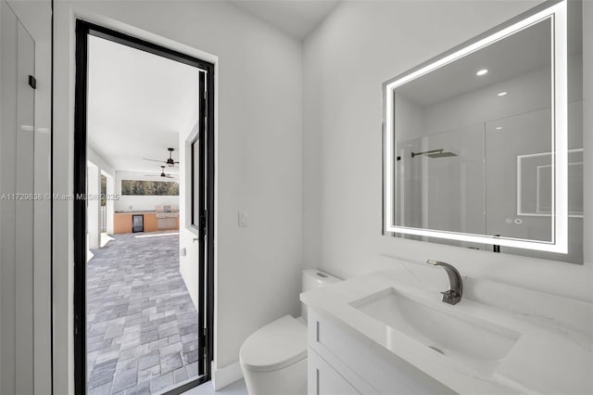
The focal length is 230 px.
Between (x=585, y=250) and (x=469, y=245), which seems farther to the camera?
(x=469, y=245)

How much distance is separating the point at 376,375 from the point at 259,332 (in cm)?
97

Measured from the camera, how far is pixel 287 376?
1.19m

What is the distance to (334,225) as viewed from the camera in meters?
1.60

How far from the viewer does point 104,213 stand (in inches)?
60.2

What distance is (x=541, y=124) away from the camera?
0.79m

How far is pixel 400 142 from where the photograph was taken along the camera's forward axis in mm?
1216

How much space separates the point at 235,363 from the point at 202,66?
2.03 metres

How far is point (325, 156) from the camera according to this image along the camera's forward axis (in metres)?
1.67

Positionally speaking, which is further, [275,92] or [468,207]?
[275,92]

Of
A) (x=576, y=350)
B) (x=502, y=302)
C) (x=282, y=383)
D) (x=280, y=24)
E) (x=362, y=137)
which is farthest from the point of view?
(x=280, y=24)

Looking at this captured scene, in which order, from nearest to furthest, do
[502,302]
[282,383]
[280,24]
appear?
[502,302] → [282,383] → [280,24]

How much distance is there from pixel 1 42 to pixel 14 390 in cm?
133

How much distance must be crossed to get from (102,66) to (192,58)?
31.8 inches

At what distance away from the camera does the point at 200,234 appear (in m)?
1.62

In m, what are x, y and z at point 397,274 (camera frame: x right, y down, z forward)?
(0.51, 0.39, 1.16)

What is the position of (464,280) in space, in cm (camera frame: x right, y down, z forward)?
(68, 34, 93)

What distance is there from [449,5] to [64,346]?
236cm

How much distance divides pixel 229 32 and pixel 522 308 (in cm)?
209

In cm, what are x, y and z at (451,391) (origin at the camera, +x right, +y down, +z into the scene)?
(34, 42, 50)

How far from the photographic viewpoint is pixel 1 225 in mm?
834

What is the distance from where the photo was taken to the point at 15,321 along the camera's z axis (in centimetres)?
93

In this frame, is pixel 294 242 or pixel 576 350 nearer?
pixel 576 350
